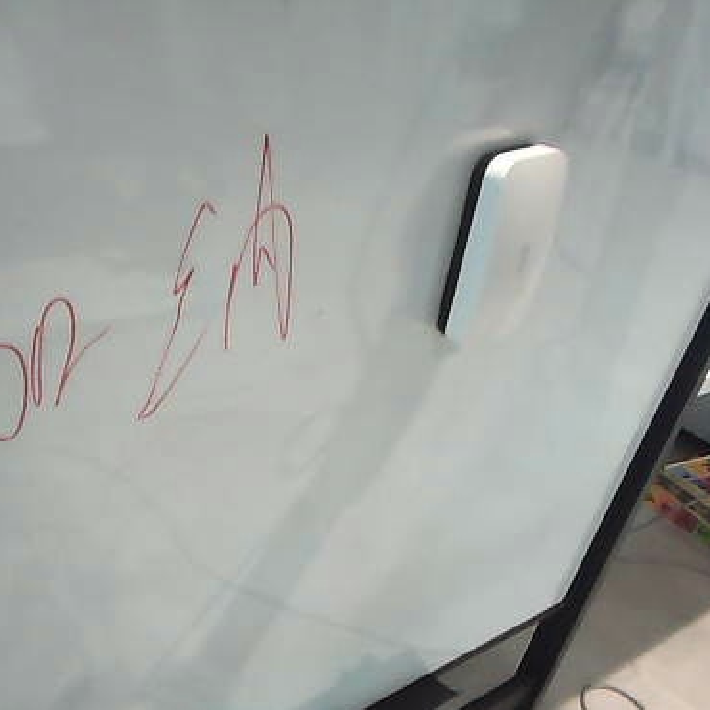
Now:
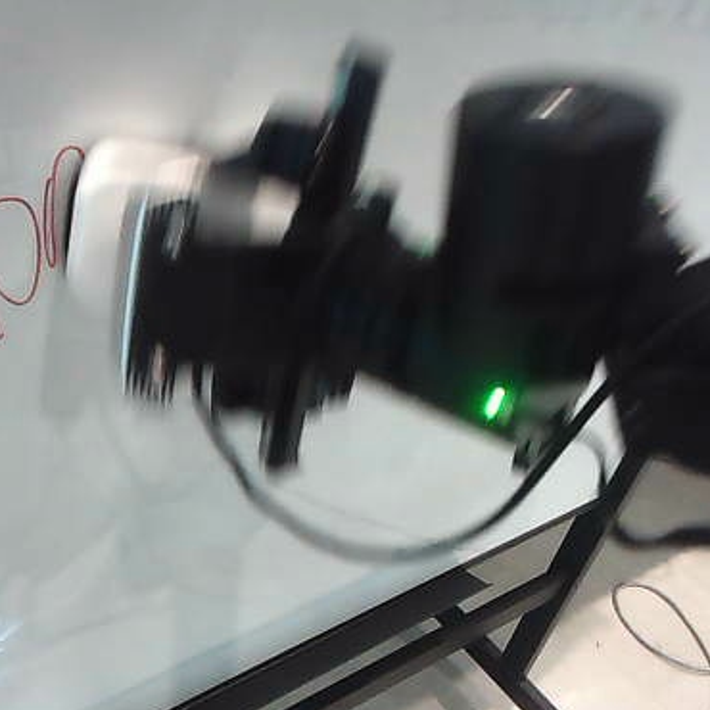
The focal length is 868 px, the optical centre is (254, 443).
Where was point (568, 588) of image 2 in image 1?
[537, 691]
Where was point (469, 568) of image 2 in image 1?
[438, 677]
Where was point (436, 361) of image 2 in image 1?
moved
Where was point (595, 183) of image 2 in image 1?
moved
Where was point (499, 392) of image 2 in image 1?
moved
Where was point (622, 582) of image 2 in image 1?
[590, 684]
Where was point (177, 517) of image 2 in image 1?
[150, 636]
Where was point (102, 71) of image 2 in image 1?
[89, 233]
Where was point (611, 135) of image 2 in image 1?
moved
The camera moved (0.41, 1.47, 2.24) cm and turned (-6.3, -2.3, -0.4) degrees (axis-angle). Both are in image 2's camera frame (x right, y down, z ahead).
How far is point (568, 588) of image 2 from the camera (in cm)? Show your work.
Same point in image 1: (537, 691)
Lens distortion: small
Corrected for the turn = (537, 691) rotated by (6.3, 2.3, 0.4) degrees = (567, 595)
Shift in y = 595 - 588 = 7 px, too small to triangulate
Estimated depth: about 120.6 cm
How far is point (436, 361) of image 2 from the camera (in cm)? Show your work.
Same point in image 1: it moved, so can't triangulate
Estimated depth: about 30.4 cm
